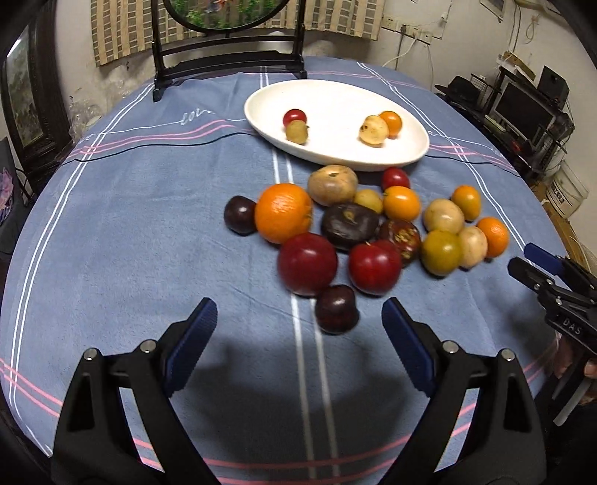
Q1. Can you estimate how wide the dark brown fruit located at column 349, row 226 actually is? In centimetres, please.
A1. The dark brown fruit located at column 349, row 226: about 4.3 cm.

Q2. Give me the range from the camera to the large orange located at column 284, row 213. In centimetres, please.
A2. Roughly 15.3 cm from the viewpoint.

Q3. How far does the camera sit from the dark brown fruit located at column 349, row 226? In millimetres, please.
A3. Somewhere near 171 mm.

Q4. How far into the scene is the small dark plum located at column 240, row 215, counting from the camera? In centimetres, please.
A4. I'd estimate 17.1 cm.

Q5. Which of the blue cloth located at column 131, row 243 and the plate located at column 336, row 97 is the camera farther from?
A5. It's the plate.

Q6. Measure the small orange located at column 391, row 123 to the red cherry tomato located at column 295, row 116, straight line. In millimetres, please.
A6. Best guess: 134 mm.

